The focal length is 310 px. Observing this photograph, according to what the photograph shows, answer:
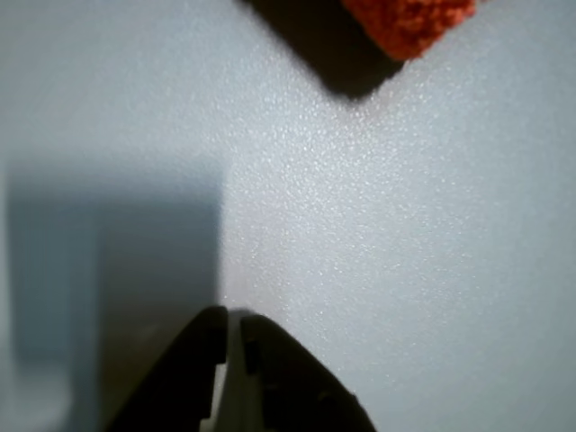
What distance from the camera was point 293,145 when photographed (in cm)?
8.9

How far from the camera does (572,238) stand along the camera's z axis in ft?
0.314
